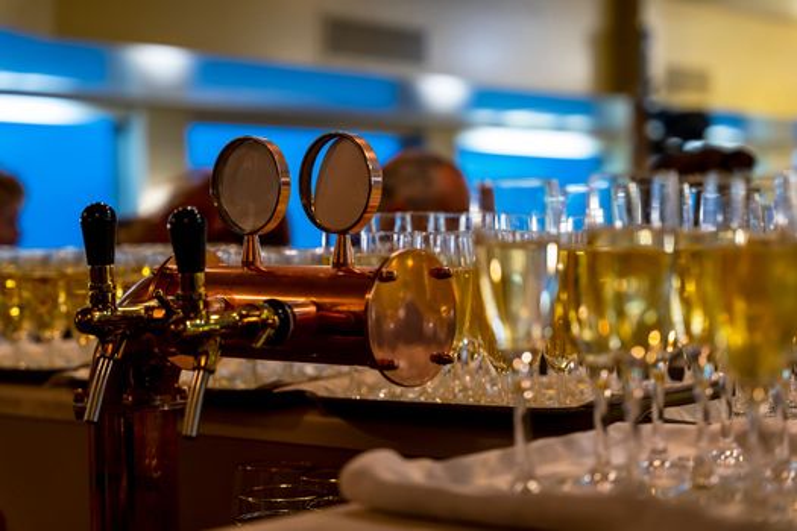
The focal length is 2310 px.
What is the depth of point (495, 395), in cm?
236.6
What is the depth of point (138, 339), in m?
2.077
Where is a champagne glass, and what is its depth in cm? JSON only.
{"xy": [620, 307], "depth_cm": 177.9}
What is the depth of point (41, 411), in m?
2.614
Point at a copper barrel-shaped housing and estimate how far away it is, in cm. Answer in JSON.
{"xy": [340, 311], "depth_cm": 211.7}
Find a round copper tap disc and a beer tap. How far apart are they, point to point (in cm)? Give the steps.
Round copper tap disc: at (410, 317), depth ≈ 217.0 cm
Beer tap: at (211, 322), depth ≈ 200.6 cm
Offset in the image plane ≈ 17.3 cm
Depth offset = 217.0 - 200.6 = 16.4 cm
Straight-line distance = √(offset in the image plane² + depth offset²) = √(17.3² + 16.4²) = 23.8 cm
